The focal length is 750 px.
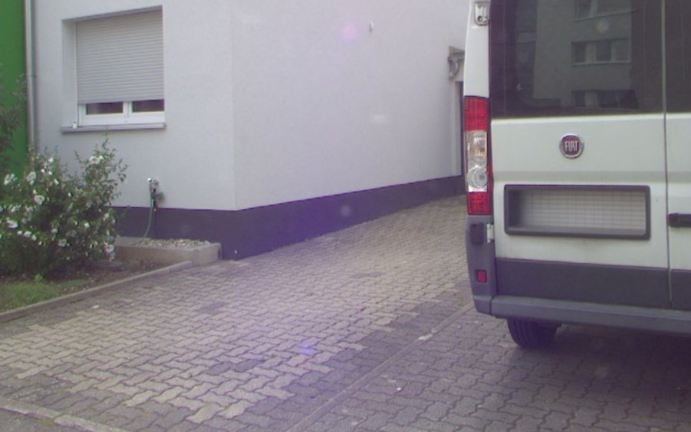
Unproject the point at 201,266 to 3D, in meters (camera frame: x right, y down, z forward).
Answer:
(-1.51, 0.49, 7.83)

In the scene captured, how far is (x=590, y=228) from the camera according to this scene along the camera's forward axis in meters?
3.73

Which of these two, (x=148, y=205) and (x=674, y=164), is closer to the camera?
(x=674, y=164)

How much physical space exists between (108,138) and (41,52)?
277cm

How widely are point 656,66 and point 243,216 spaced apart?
5.27 meters

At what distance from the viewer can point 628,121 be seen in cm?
361

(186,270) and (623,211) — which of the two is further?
(186,270)

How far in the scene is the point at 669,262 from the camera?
142 inches

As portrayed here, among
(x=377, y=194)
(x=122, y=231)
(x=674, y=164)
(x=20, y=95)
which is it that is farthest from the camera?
(x=377, y=194)

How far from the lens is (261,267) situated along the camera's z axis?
25.2 feet

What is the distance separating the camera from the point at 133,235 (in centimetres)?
871

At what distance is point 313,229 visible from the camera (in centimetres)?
945

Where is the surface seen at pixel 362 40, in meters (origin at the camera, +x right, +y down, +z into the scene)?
(0.23, -2.37, 10.41)

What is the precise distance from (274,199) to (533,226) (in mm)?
5082

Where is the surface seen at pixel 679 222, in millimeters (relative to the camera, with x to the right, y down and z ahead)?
(1525, 20, 3530)

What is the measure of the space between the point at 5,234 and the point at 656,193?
18.4 feet

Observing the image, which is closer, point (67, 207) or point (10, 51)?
point (67, 207)

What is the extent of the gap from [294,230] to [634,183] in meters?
5.71

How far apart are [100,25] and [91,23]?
0.47 ft

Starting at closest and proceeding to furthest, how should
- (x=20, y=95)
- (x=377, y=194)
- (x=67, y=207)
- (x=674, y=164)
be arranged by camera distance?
(x=674, y=164)
(x=67, y=207)
(x=20, y=95)
(x=377, y=194)

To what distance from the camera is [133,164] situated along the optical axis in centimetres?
871

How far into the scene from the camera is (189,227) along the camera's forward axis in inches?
328

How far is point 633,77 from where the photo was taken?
3552mm
